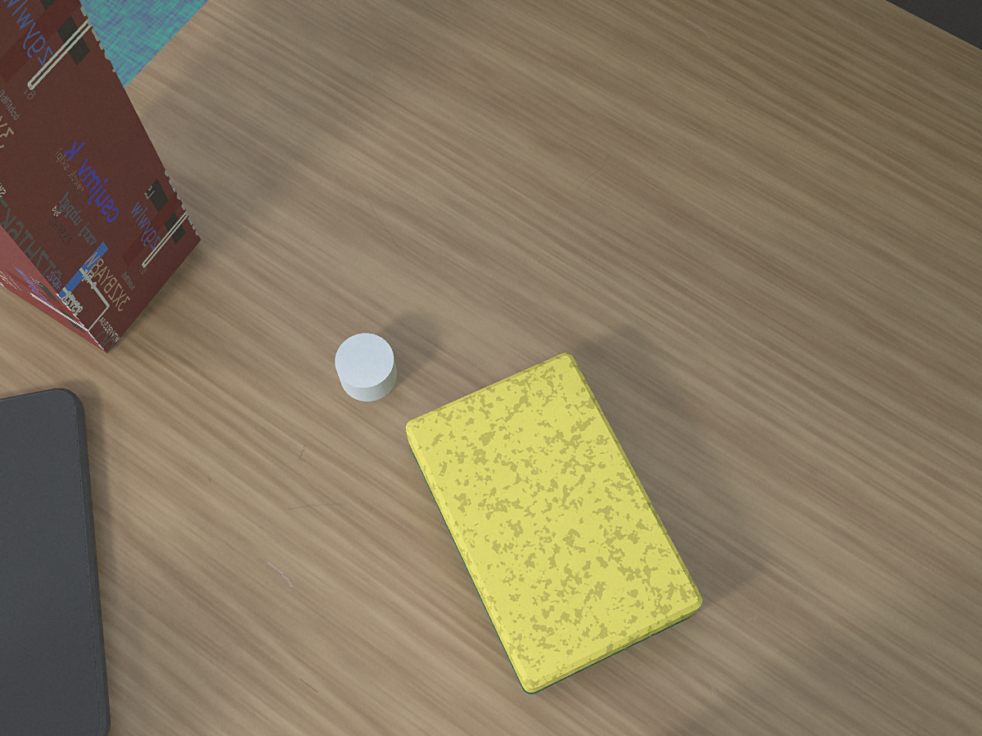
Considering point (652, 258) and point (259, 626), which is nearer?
point (259, 626)

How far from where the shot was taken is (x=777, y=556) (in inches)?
18.32

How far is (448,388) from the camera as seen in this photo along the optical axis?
1.615 ft

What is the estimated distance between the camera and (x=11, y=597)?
453 millimetres

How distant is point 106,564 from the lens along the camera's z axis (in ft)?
1.528

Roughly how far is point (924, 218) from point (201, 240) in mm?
322

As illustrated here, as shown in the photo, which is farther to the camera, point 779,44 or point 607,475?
point 779,44

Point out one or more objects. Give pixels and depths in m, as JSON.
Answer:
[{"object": "sponge", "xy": [551, 522], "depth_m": 0.445}]

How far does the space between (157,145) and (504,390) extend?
207mm

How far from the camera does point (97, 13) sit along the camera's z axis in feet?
5.166

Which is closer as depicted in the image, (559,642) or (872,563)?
(559,642)

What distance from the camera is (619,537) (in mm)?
443

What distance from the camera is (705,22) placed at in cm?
56.0

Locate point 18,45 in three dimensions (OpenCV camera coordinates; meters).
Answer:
(-0.143, -0.098, 0.354)

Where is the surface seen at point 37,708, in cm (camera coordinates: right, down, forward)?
(-17.0, 12.8, 43.8)

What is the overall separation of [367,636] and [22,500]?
0.149 metres

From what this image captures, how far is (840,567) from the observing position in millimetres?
463

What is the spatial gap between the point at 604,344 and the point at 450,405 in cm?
7.8
